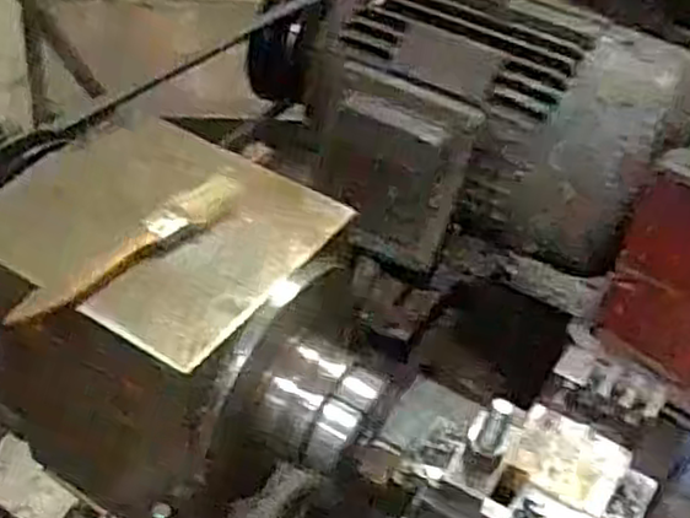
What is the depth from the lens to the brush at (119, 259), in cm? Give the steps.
Edge pixels: (2, 323), (240, 182)
Real size across the view ≈ 14.8 cm
Size in pixels = sqrt((240 - 2)^2 + (323 - 182)^2) = 277 px
Focal length ≈ 850 px
Distance from the camera = focal length * real size / size in pixels = 850 * 14.8 / 277 = 45.4 cm
